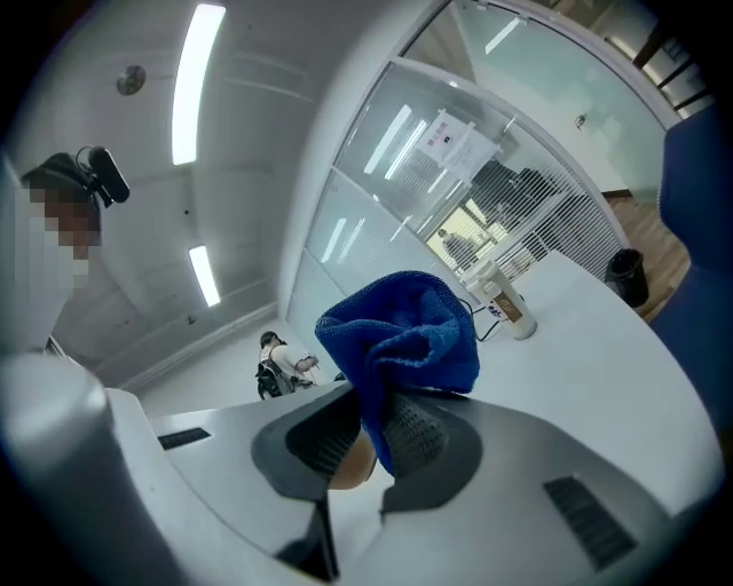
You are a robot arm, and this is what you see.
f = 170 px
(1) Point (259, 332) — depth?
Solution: 307.1 cm.
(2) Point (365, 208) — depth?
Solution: 137.8 cm.
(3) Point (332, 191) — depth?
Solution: 149.9 cm.
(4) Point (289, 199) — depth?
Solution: 188.7 cm.
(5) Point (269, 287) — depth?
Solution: 316.0 cm.
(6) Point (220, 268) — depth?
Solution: 231.5 cm.
